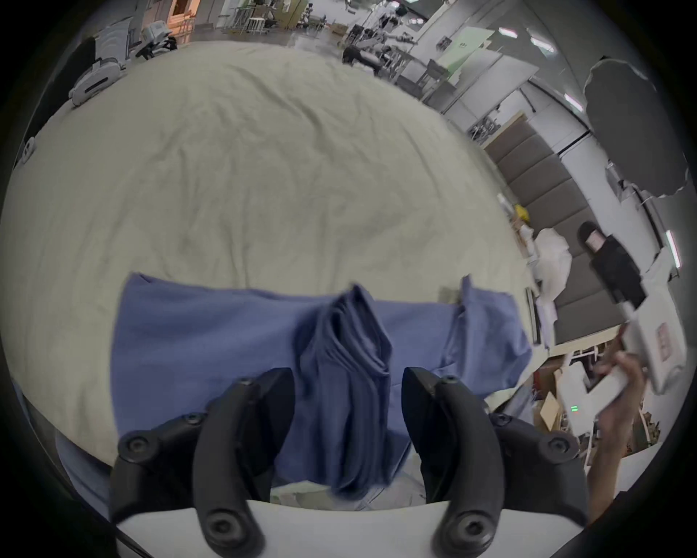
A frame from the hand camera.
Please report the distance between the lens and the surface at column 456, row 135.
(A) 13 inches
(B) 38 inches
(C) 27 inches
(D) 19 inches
C
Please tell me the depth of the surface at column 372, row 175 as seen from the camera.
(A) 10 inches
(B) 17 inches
A
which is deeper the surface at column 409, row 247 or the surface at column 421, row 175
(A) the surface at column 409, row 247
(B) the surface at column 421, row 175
B
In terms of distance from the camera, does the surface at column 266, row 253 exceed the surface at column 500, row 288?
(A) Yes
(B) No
B
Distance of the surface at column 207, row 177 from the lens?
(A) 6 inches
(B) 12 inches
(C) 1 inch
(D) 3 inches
A
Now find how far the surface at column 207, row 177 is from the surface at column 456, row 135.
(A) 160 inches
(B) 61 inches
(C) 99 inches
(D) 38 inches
D
